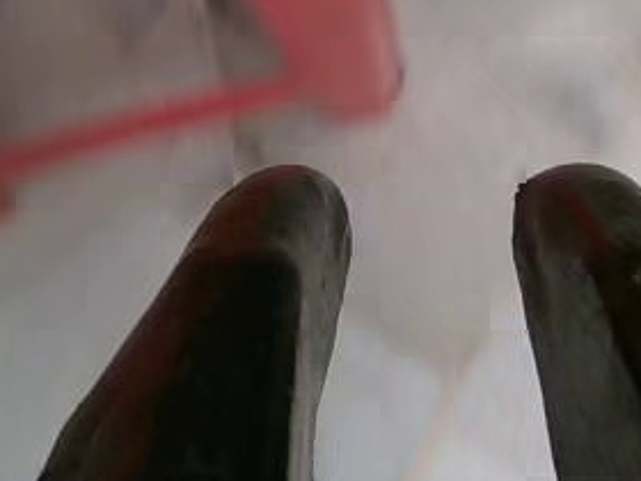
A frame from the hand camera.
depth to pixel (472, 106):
0.661 meters
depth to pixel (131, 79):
0.664 meters
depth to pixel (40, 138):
0.666 meters
